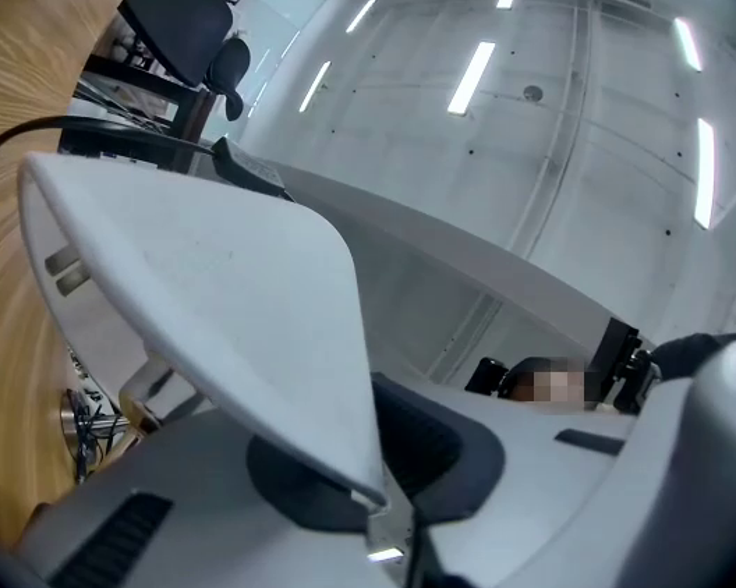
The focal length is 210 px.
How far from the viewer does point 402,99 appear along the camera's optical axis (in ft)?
8.731

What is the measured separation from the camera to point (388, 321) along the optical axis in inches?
113.00

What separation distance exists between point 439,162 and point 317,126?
10.000ft

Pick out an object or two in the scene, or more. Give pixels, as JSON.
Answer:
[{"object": "shade", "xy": [218, 294]}]

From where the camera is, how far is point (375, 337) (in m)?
2.975

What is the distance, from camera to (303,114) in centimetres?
370.0

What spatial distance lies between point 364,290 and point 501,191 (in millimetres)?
2232

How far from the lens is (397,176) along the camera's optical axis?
113.36 inches

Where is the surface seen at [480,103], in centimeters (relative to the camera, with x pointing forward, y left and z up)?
(206.7, -162.4, 262.6)

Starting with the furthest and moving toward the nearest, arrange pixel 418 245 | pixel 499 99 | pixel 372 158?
pixel 372 158, pixel 499 99, pixel 418 245

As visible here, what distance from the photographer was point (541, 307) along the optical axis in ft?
2.979

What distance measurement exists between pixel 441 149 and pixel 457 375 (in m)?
3.007

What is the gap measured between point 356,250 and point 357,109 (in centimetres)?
288.9

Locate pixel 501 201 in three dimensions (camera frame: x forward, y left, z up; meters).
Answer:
(2.129, -1.602, 1.072)

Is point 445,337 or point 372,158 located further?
point 372,158

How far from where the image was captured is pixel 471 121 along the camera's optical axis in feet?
7.205

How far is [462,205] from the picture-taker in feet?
7.953

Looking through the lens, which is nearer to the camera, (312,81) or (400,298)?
(400,298)
